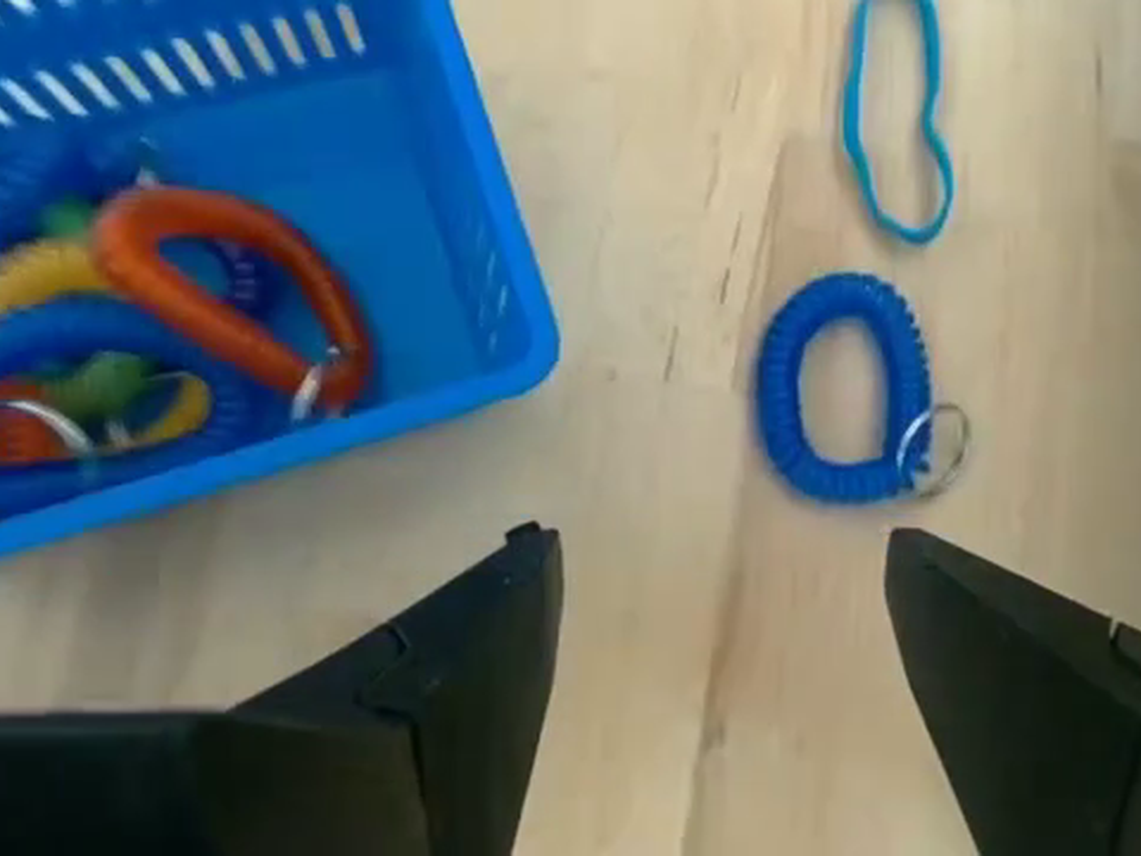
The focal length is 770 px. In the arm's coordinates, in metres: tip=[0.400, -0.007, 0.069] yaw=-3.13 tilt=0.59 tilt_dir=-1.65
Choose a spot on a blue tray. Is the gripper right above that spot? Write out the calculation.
Blue tray: pixel (303, 105)
Where the gripper would land: (687, 590)
Offset right in the picture ≈ -0.094 m
Offset up in the picture ≈ 0.114 m
Picture right, in the arm's axes = (cos(yaw), sin(yaw)) = (cos(-3.13), sin(-3.13)) = (-1.000, -0.012)
Picture up, in the arm's axes = (-sin(yaw), cos(yaw)) = (0.012, -1.000)
Move = offset right × picture right + offset up × picture up = -0.094 × (-1.000, -0.012) + 0.114 × (0.012, -1.000) = (0.095, -0.113) m
New position = tip + move = (0.400, -0.007) + (0.095, -0.113) = (0.495, -0.120) m
Length of the move = √(0.095² + (-0.113)²) = 0.148 m
Lined up (within 0.02 m)? 0.148 ≥ 0.02, so no
